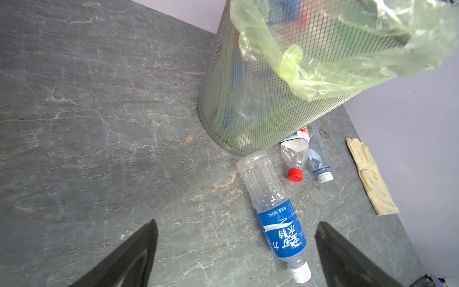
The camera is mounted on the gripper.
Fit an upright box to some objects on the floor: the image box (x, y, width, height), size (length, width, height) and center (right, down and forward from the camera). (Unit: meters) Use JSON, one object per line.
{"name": "plastic bottle", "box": [237, 150, 74, 133], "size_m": [0.204, 0.052, 0.064], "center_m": [0.072, 0.120, 0.292]}

